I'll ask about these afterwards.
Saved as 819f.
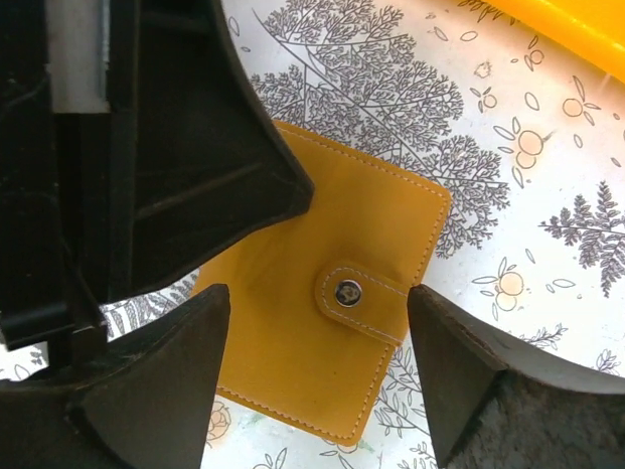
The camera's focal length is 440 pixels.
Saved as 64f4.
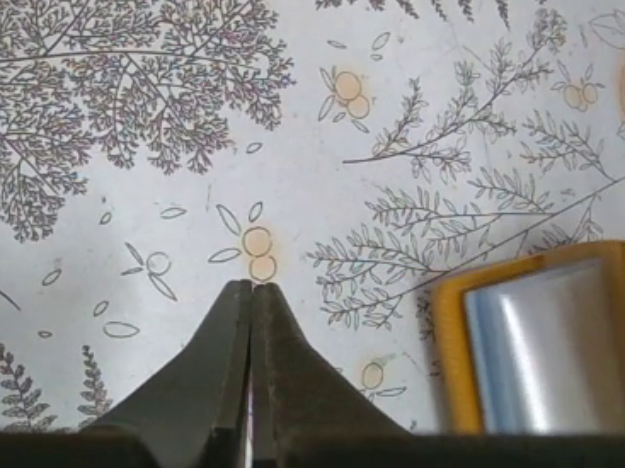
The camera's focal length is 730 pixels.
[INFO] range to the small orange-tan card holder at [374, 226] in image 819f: 0.16 metres
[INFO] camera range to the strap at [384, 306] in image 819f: 0.16 metres
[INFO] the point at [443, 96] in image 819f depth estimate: 0.18 metres
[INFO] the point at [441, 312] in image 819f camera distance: 0.11 metres
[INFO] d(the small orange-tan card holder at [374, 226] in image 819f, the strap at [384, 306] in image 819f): 0.03 metres
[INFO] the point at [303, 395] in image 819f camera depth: 0.16 metres
